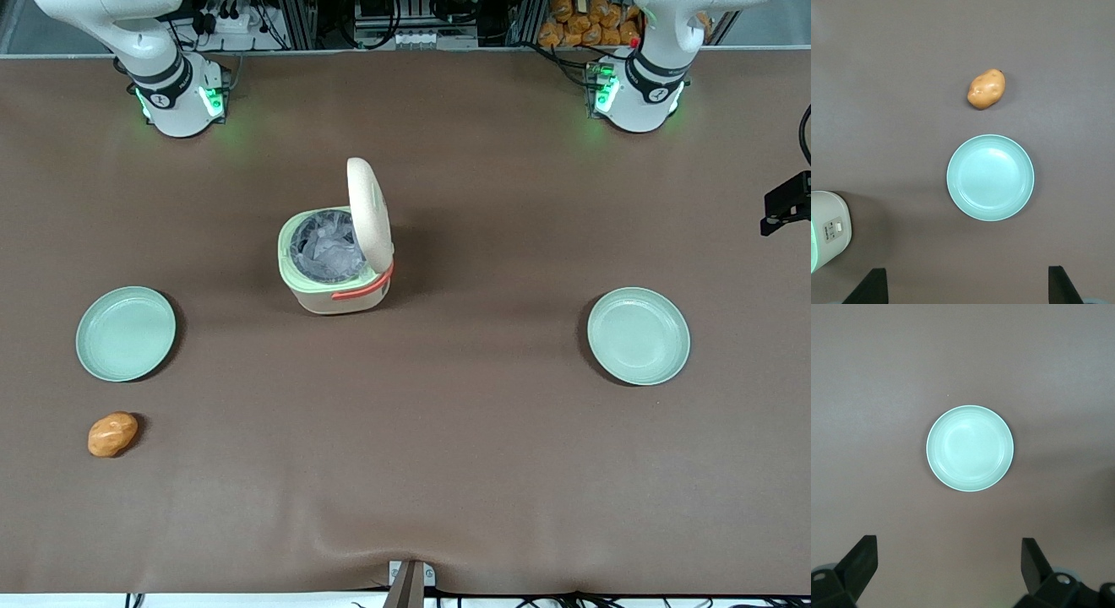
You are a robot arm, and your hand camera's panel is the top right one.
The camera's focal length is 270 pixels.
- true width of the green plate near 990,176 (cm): 20
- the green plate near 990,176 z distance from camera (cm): 63
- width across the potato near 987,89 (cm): 9
